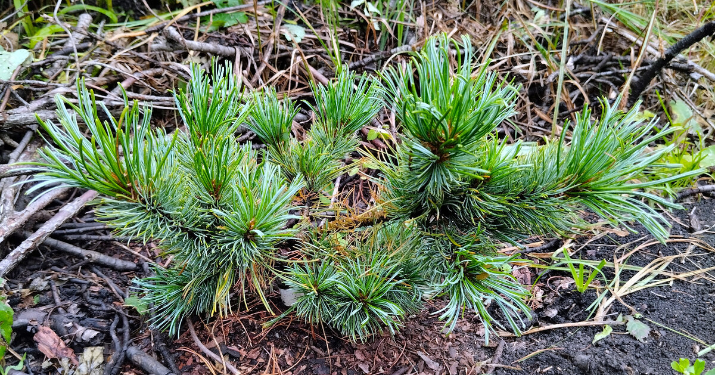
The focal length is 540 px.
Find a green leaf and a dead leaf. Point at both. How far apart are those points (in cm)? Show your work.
Green leaf: at (89, 9), depth ≈ 67.0 cm
Dead leaf: at (53, 345), depth ≈ 40.7 cm
Offset across the image ≈ 35.4 cm
Depth offset = 67.0 - 40.7 = 26.3 cm
Distance = √(offset across the image² + depth offset²) = √(35.4² + 26.3²) = 44.1 cm
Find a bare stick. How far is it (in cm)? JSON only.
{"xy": [88, 254], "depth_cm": 49.7}
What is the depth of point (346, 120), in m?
0.375
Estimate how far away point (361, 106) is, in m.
0.372
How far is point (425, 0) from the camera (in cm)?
73.4
